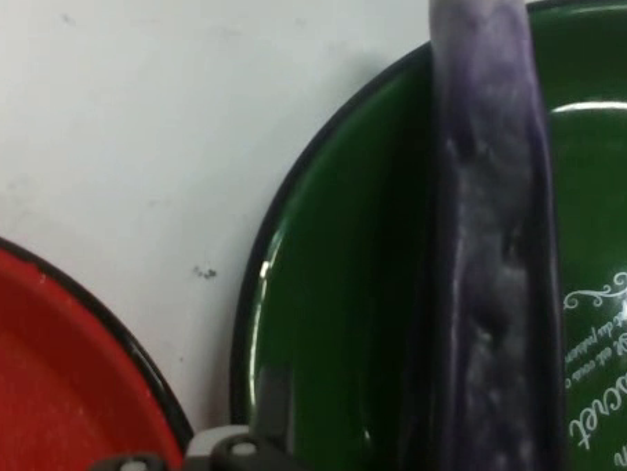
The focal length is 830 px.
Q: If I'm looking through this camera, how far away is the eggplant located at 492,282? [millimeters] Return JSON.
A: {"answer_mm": 182}
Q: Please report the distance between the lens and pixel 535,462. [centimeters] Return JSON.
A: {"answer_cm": 17.6}
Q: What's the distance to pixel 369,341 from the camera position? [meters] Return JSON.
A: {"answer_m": 0.239}
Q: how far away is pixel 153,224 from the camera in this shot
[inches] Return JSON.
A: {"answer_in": 10.6}
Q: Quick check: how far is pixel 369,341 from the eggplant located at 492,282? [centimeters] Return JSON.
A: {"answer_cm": 6.5}
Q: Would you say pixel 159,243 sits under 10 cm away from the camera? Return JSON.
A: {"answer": false}
